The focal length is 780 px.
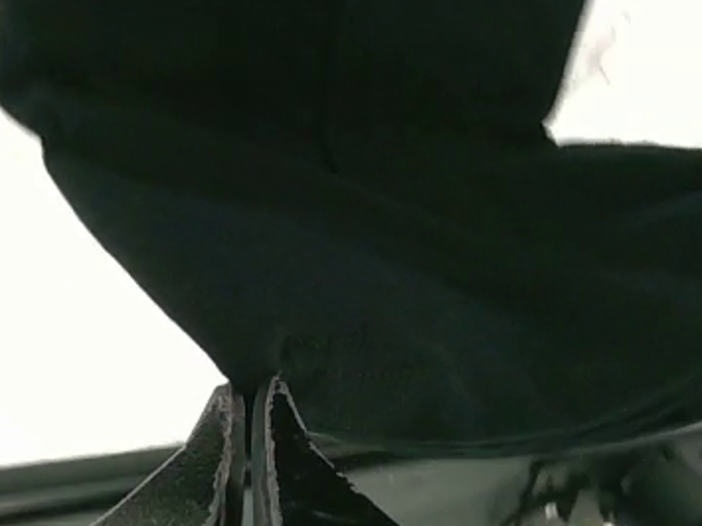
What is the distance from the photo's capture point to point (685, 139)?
1.400 ft

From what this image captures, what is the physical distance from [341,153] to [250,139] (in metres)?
0.042

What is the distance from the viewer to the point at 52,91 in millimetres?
261

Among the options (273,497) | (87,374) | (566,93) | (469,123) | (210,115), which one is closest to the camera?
(273,497)

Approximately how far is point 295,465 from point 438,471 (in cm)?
37.2

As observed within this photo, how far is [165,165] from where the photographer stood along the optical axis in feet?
0.886

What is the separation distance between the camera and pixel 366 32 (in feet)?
1.012

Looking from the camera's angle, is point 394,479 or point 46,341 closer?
point 46,341

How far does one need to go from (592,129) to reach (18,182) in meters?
0.268

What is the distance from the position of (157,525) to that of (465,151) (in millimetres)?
284

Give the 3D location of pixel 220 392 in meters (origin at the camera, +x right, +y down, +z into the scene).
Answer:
(-0.023, 0.023, 0.134)

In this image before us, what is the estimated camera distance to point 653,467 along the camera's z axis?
533 mm

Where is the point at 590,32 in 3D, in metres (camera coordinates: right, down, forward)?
(0.106, -0.103, 0.367)

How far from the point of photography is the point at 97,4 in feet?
0.846

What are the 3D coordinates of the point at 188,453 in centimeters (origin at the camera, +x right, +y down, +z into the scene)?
(-2.2, 2.6, 10.3)

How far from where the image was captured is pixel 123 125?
0.271 m

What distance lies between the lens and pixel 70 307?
30.4cm

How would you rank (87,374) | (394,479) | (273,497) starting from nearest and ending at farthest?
1. (273,497)
2. (87,374)
3. (394,479)

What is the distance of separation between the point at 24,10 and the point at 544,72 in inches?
8.72

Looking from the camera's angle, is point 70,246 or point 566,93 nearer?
point 70,246

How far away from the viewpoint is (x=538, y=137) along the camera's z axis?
369 millimetres

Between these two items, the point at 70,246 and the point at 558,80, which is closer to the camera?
the point at 70,246

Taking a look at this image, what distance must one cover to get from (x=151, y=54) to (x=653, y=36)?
0.790 feet
